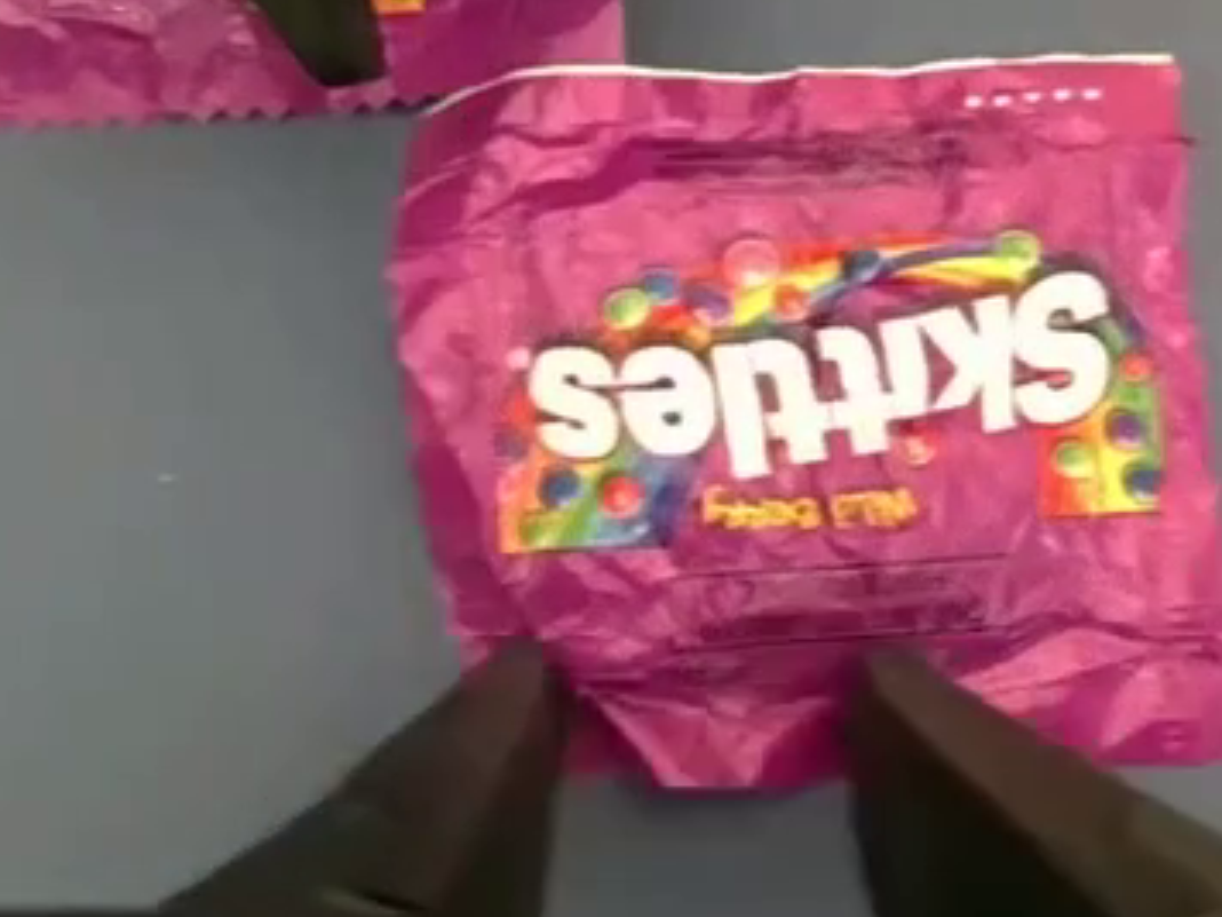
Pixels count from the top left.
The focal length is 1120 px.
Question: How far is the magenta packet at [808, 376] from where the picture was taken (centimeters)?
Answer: The camera is 10.3 cm from the magenta packet at [808, 376].

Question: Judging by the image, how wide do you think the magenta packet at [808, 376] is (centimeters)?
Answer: roughly 7.5 cm

